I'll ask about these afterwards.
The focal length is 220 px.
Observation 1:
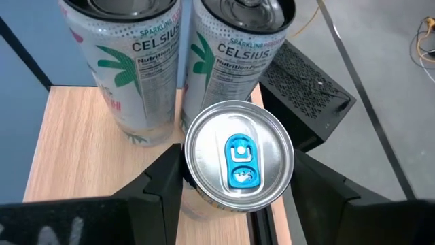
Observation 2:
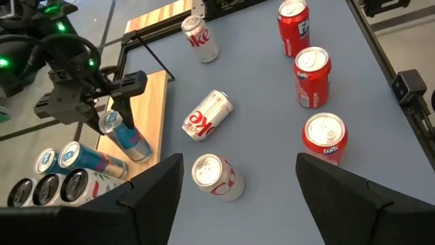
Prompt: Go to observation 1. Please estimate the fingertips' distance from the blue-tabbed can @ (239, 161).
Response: 10 mm

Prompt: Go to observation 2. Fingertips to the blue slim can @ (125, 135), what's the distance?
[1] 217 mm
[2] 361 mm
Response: 2

